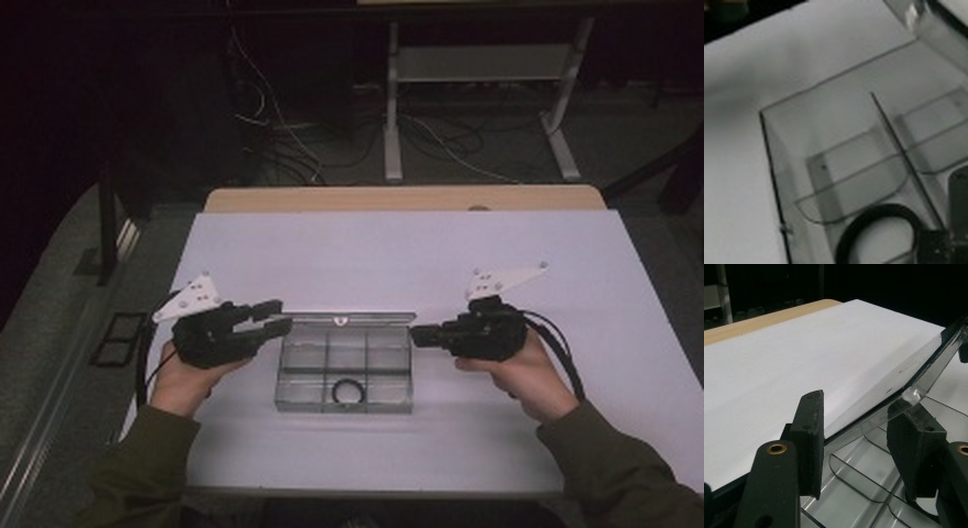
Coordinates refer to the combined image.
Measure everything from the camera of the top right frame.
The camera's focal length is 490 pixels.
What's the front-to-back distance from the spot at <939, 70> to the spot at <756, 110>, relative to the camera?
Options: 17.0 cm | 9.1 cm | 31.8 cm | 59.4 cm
9.1 cm
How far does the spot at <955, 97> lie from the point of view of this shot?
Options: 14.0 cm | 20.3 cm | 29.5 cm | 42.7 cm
29.5 cm
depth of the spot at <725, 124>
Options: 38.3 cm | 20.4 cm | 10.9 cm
38.3 cm
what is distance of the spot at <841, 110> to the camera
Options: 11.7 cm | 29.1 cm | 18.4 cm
29.1 cm
